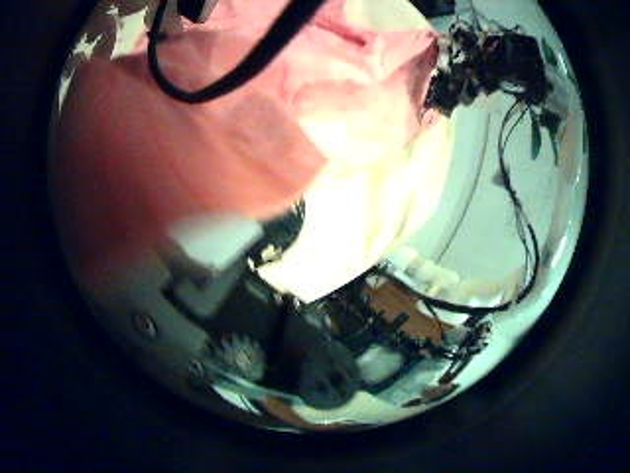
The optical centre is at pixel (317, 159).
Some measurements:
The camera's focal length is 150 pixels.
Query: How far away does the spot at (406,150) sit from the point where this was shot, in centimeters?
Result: Looking through the camera, the spot at (406,150) is about 30.2 cm away.
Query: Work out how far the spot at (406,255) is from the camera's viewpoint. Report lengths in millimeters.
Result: Looking through the camera, the spot at (406,255) is about 439 mm away.
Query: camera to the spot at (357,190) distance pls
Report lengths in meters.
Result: Seen from the camera, the spot at (357,190) lies at a depth of 0.249 m.
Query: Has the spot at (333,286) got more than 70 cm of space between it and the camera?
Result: no
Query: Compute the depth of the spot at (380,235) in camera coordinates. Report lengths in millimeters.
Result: Looking through the camera, the spot at (380,235) is about 355 mm away.
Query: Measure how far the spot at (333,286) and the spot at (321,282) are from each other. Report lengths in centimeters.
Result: The 3D distance between the spot at (333,286) and the spot at (321,282) comes to 7.4 cm.
